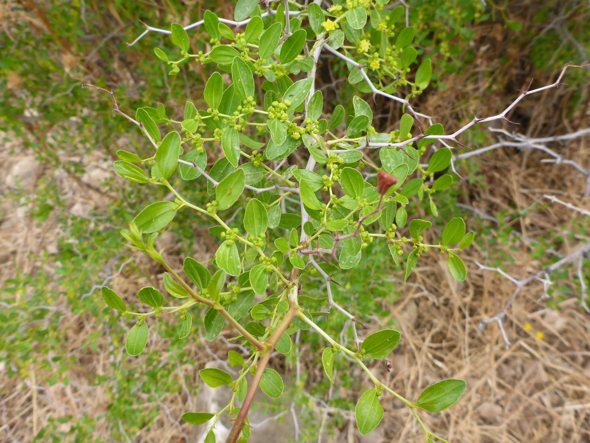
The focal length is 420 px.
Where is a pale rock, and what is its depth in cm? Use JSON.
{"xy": [23, 174], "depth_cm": 80.3}
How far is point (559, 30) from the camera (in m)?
0.489
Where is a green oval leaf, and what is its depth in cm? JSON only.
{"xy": [441, 395], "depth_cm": 20.4}
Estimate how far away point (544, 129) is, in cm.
60.9
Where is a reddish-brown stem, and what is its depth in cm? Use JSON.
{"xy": [219, 309], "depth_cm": 18.5}
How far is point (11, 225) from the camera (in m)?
0.770
